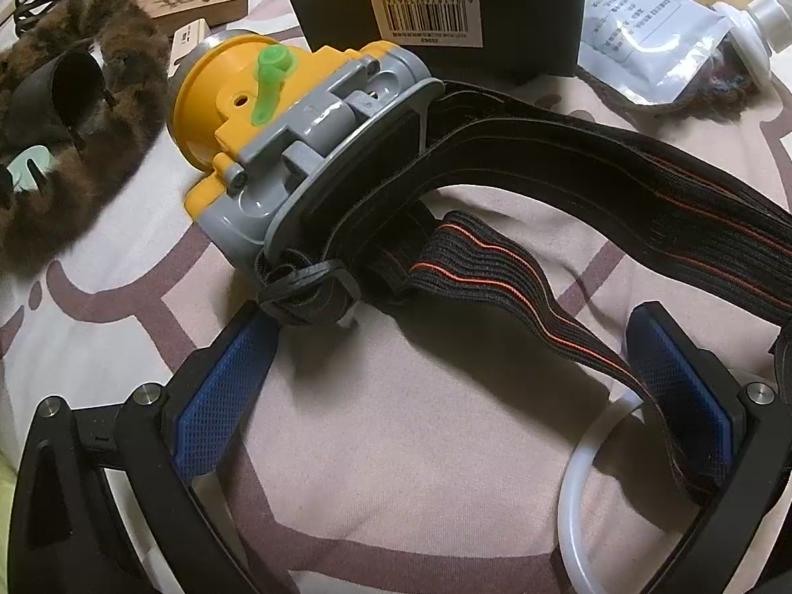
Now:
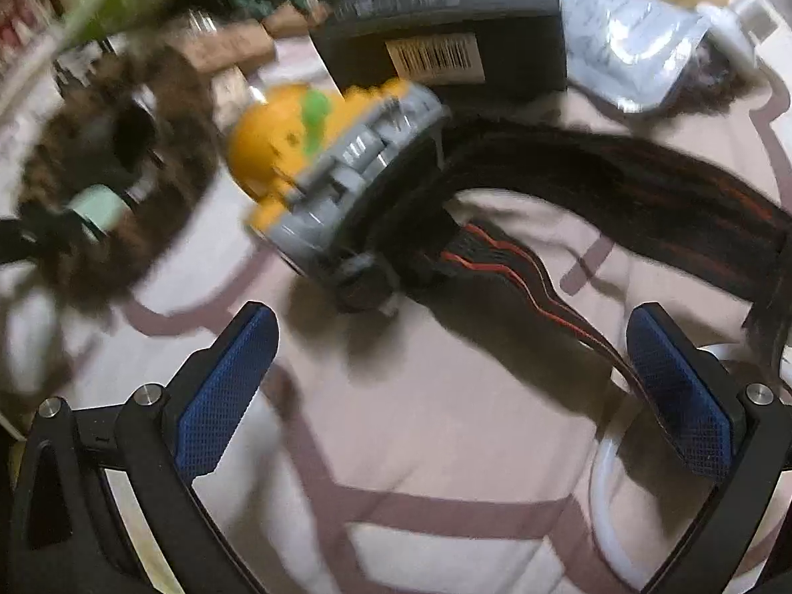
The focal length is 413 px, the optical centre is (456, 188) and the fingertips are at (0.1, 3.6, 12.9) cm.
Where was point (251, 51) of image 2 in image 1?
[220, 2]
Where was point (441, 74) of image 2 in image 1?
[431, 39]
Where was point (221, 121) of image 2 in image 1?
[172, 75]
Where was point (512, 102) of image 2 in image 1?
[509, 80]
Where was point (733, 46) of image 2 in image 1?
[752, 51]
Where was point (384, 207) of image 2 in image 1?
[347, 197]
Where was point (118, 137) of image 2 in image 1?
[57, 92]
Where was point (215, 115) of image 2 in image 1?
[167, 68]
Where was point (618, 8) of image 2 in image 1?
out of view
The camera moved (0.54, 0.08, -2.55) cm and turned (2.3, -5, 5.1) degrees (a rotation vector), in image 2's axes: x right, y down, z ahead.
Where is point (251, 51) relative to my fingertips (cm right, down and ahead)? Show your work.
Match in image 1: (220, 2)
Lens distortion: too large to triangulate
Depth ~ 24.1 cm
Right of the camera ~ -13.7 cm
Down from the camera ~ -9.1 cm
Offset = (right, down, depth) - fingertips = (-13.7, -9.1, 24.1) - (0.1, 3.6, 12.9) = (-13.8, -12.7, 11.2) cm
Between the fingers? no
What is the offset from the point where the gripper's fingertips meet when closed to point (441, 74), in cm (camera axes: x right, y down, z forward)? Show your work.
Match in image 1: (431, 39)
Lens distortion: too large to triangulate
Depth ~ 16.0 cm
Right of the camera = (x - centre x) * depth / focal length = (441 - 456) * 16.0 / 413 = -0.6 cm
Down from the camera = (y - centre y) * depth / focal length = (74 - 188) * 16.0 / 413 = -4.4 cm
Offset = (right, down, depth) - fingertips = (-0.6, -4.4, 16.0) - (0.1, 3.6, 12.9) = (-0.7, -8.0, 3.1) cm
Between the fingers? no
